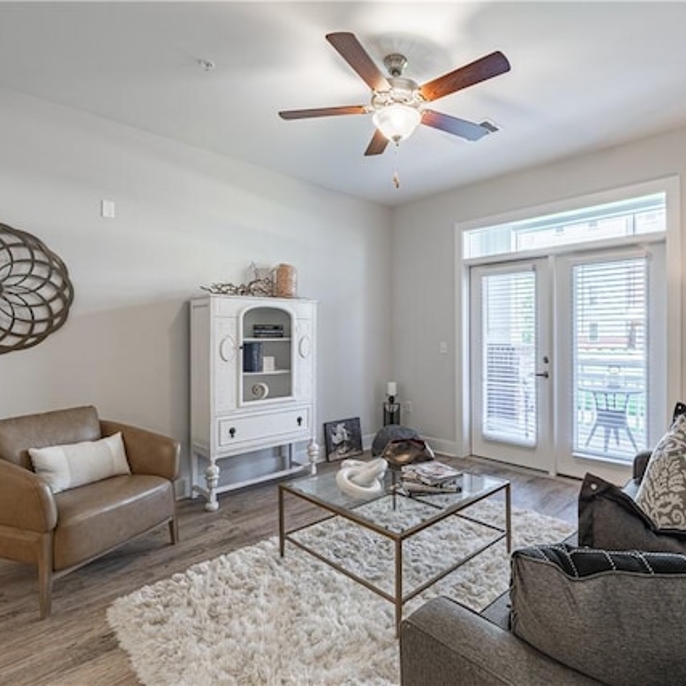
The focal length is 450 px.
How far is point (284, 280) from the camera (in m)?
3.75
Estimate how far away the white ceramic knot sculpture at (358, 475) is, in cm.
232.4
